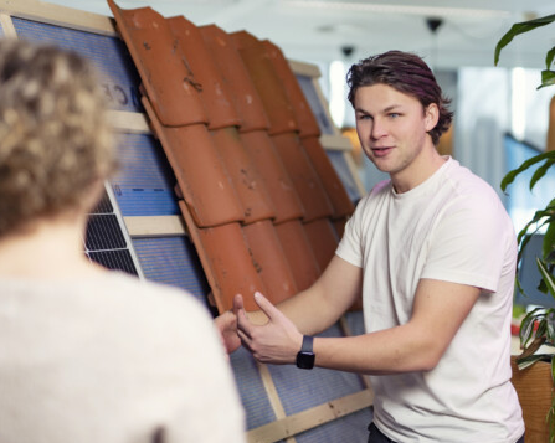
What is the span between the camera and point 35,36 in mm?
1994

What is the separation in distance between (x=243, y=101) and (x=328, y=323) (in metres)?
0.78

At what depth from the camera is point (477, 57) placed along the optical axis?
11302 millimetres

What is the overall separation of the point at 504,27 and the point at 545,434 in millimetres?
7736

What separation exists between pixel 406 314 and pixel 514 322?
95.4 inches

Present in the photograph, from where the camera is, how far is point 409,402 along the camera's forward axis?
1863 millimetres

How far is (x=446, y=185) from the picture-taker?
1870mm

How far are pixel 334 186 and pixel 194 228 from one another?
78 centimetres

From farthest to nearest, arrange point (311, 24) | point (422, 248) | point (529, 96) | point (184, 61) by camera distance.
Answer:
point (529, 96), point (311, 24), point (184, 61), point (422, 248)

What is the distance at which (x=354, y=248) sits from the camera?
2076mm

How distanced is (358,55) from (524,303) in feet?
23.4

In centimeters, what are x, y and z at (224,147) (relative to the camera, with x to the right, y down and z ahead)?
(-15, -21, 238)

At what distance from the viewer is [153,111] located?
7.20 feet

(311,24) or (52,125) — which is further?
(311,24)

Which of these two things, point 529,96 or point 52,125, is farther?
point 529,96

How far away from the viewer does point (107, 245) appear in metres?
1.94

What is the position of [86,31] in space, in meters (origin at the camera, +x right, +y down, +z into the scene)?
(-0.48, -0.48, 2.16)

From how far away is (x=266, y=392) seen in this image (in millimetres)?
2214

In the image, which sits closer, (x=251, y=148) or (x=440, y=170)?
(x=440, y=170)

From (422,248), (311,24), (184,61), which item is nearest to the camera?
(422,248)

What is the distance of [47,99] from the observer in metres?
0.81

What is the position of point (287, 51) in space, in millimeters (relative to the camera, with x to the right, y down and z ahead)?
(126, -2152, 10869)

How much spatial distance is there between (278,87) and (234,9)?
229 inches
